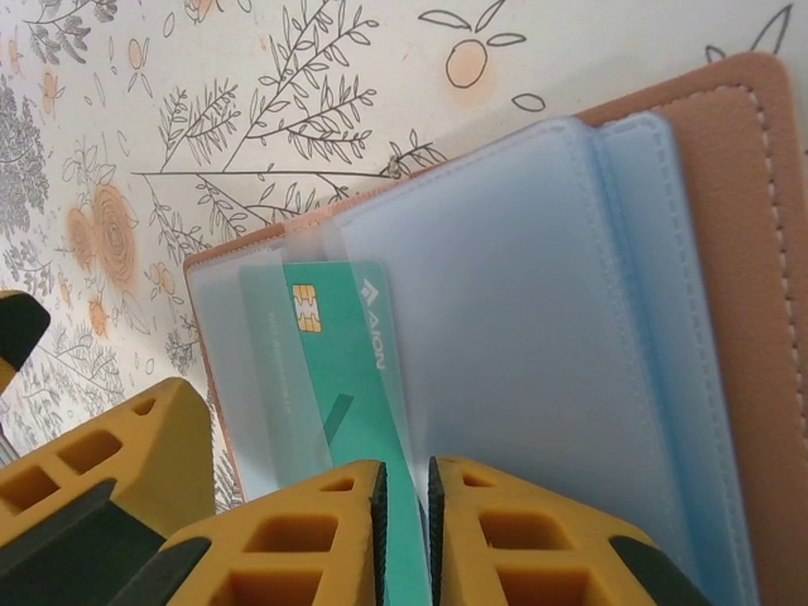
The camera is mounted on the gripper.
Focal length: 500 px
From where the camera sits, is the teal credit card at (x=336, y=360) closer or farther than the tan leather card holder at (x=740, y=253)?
Farther
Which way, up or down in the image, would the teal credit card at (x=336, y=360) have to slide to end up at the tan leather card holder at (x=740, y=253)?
Up
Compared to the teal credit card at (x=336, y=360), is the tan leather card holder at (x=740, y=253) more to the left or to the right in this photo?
Right
